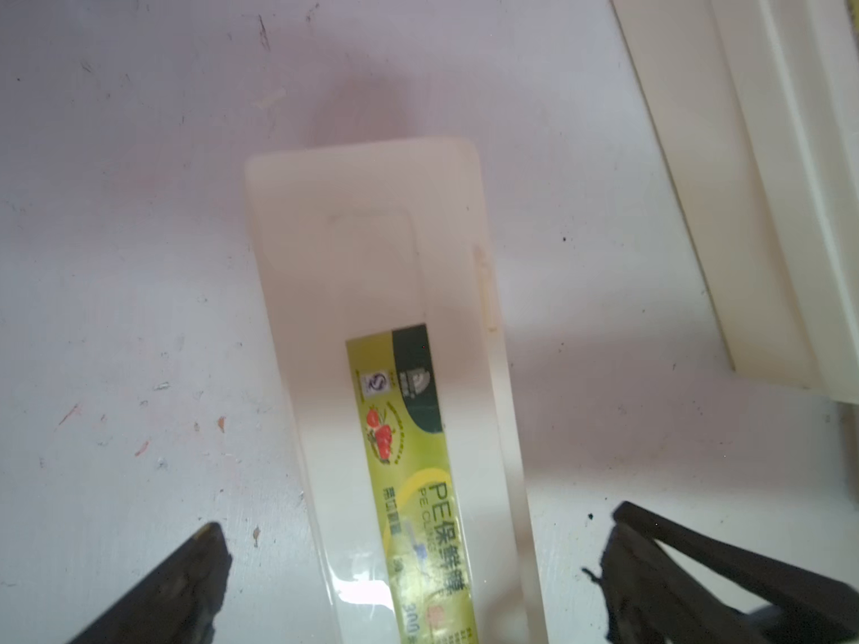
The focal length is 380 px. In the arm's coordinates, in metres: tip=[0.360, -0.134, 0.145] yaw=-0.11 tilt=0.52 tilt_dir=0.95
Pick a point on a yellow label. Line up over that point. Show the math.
Yellow label: pixel (404, 446)
Spot straight below the gripper: (374, 475)
Offset right in the picture ~ 0.011 m
Offset up in the picture ~ 0.009 m
Picture right, in the arm's axes = (cos(yaw), sin(yaw)) = (cos(-0.11), sin(-0.11)) = (0.994, -0.110)
Picture up, in the arm's axes = (-sin(yaw), cos(yaw)) = (0.110, 0.994)
Move = offset right * picture right + offset up * picture up = 0.011 * (0.994, -0.110) + 0.009 * (0.110, 0.994) = (0.012, 0.008) m
New position = tip + move = (0.360, -0.134) + (0.012, 0.008) = (0.372, -0.126) m
Distance to move = sqrt(0.012**2 + 0.008**2) = 0.014 m
Already lined up (within 0.02 m)? 0.014 < 0.02, so yes
